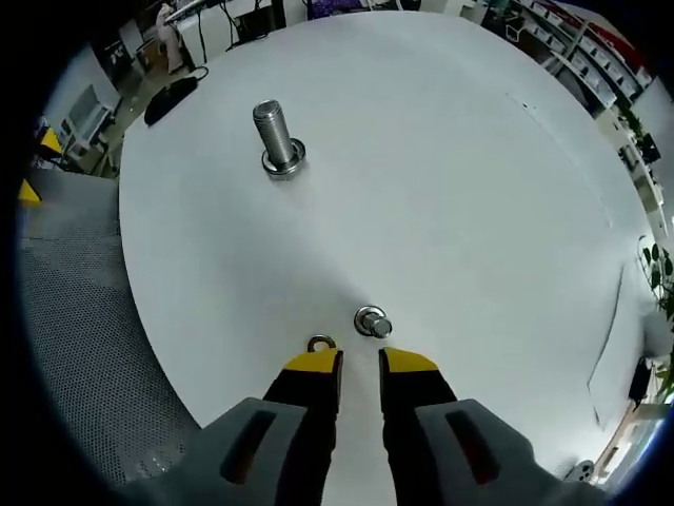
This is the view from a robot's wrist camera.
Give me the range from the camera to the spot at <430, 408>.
About 5.4 centimetres.
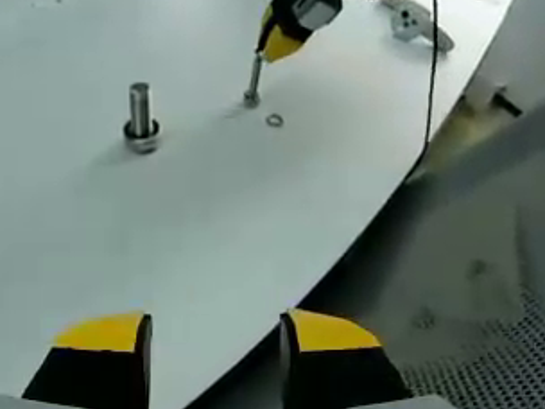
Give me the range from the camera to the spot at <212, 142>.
About 37.1 centimetres.
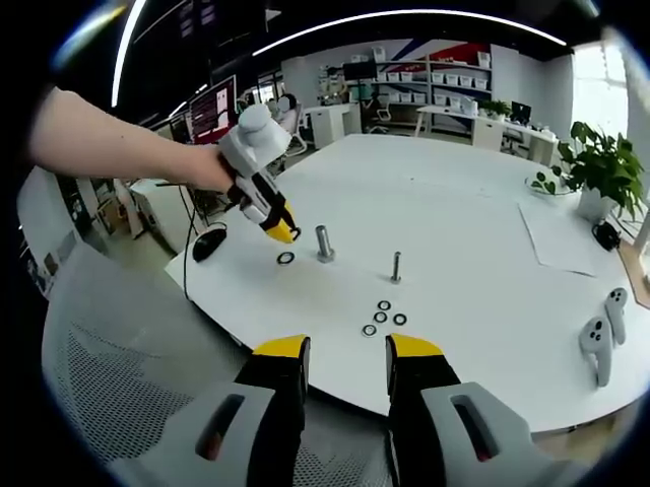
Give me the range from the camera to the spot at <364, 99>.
About 357.5 centimetres.
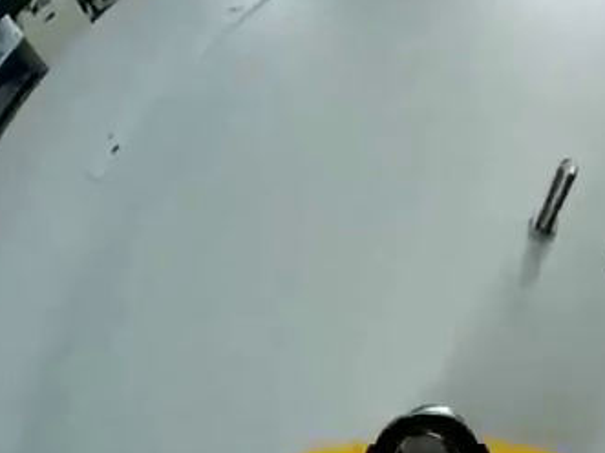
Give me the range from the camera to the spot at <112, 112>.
About 42.4 centimetres.
